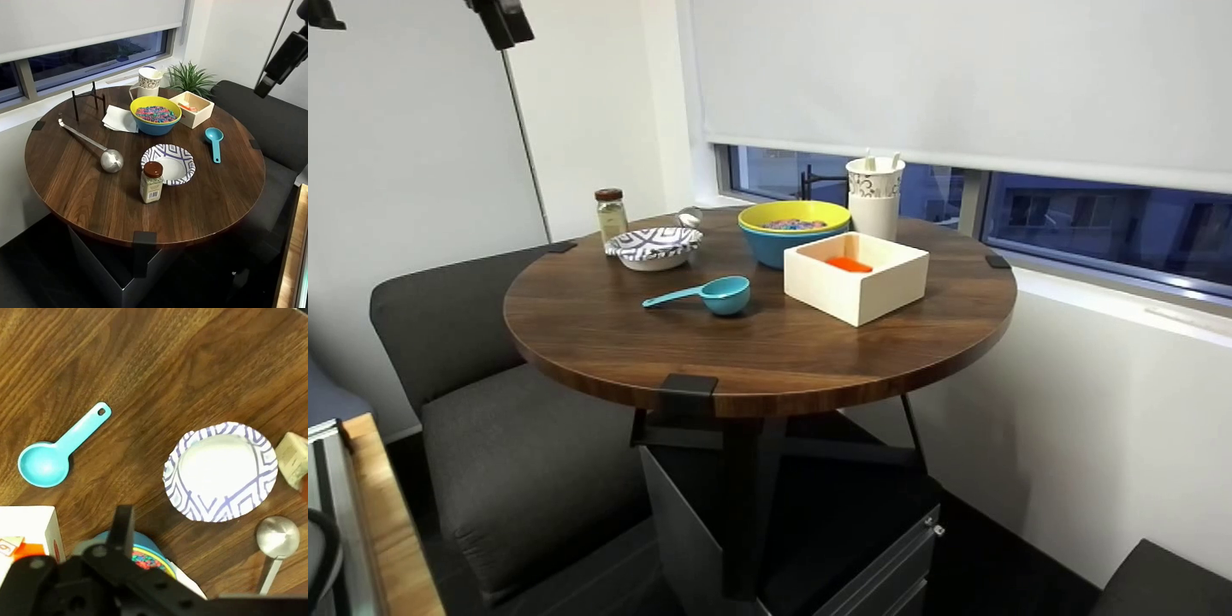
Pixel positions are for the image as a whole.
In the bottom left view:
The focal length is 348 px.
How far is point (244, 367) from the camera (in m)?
0.42
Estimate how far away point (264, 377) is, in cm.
42.7
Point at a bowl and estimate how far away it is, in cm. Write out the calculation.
Location: (220, 471)
Edges: (165, 487), (276, 458)
Size in pixels = √((276 - 165)² + (487 - 458)²) = 115 px
True size ≈ 14.9 cm
Depth = focal length × true size / size in pixels = 348 × 14.9 / 115 = 45.1 cm
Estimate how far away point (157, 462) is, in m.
0.49
